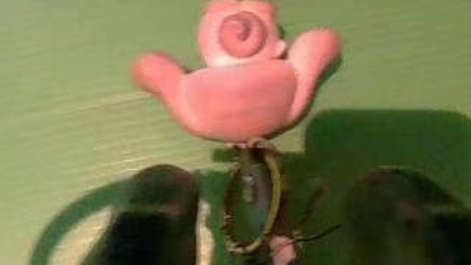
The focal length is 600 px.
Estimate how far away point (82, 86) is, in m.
0.161
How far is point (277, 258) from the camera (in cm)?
14.8
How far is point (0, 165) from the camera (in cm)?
15.7
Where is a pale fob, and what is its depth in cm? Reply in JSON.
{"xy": [256, 82], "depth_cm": 15.3}
